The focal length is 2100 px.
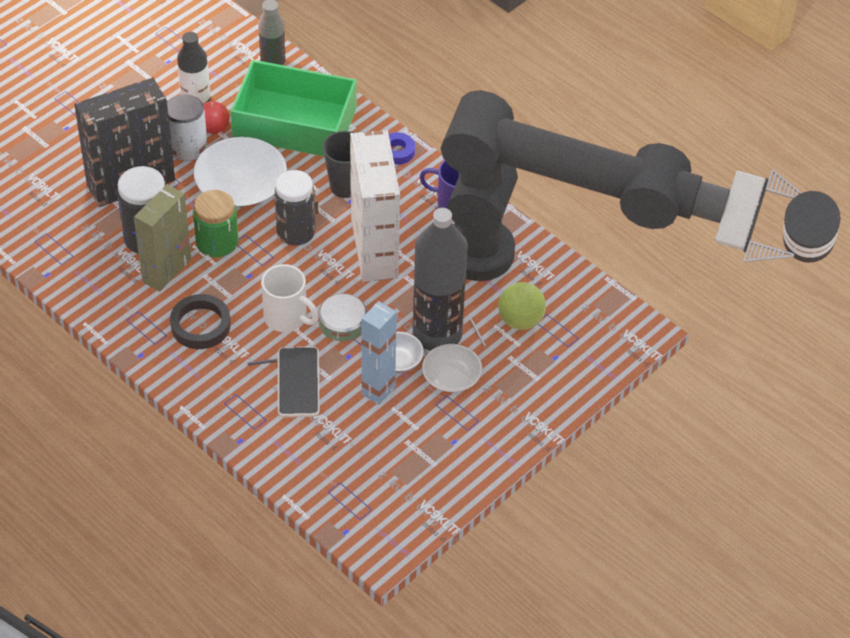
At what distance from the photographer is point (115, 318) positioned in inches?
145.04

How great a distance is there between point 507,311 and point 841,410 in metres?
1.329

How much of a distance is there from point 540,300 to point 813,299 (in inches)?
56.12

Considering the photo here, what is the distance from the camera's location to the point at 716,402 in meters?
4.696

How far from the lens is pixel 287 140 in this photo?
12.875ft

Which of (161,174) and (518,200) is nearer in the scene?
(161,174)

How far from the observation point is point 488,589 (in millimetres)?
4381

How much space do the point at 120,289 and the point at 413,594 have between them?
1.036 m

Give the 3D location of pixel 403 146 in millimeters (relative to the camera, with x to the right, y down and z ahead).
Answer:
(-41, -325, 3953)

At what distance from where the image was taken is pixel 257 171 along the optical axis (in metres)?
3.904

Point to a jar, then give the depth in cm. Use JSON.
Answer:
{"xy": [215, 223], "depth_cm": 370.4}

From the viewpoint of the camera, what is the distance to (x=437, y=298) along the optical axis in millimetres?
3539

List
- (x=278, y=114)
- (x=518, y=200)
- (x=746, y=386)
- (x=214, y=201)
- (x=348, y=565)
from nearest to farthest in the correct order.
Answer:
(x=348, y=565) → (x=214, y=201) → (x=278, y=114) → (x=746, y=386) → (x=518, y=200)

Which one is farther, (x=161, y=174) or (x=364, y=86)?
(x=364, y=86)

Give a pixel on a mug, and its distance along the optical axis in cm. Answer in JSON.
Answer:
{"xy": [285, 299], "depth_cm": 360.3}

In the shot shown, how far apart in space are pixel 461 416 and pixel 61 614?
1.192 metres

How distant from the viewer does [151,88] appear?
373.6 centimetres

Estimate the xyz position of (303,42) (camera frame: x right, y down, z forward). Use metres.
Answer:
(-0.312, -0.708, 5.380)

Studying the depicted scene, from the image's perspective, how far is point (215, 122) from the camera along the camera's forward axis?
3.925 metres
